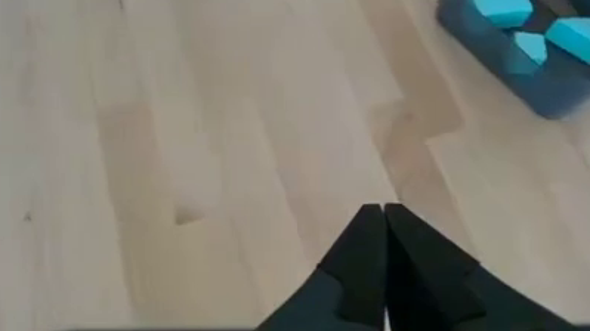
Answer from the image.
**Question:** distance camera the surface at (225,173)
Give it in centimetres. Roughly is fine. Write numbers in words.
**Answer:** forty-three centimetres

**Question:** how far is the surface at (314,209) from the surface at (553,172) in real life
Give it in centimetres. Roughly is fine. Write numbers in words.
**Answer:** twenty-three centimetres

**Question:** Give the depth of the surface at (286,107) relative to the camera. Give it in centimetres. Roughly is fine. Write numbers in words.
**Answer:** forty-six centimetres

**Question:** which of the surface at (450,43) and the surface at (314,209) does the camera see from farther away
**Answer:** the surface at (450,43)

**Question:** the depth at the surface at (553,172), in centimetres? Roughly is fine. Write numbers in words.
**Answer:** forty-three centimetres

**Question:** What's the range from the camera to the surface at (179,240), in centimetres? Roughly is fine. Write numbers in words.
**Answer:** forty-one centimetres

